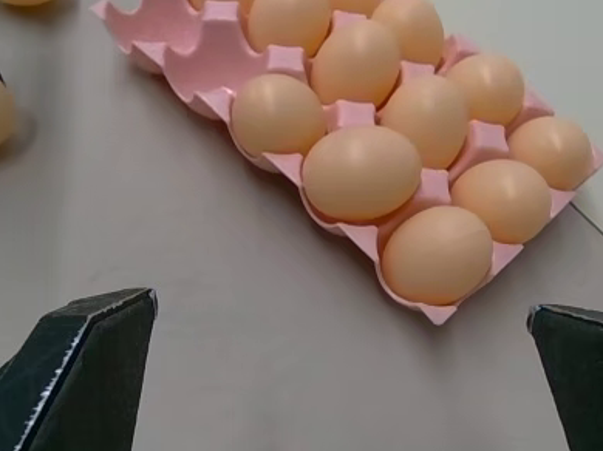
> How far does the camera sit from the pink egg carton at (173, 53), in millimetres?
300 millimetres
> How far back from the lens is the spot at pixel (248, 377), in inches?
9.4 inches
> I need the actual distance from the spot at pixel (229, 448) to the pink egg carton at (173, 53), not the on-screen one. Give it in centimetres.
18.6 centimetres
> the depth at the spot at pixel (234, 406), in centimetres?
23.0 centimetres
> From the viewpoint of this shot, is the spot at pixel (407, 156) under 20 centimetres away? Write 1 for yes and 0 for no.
0
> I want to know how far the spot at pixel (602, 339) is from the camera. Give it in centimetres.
8.1 centimetres
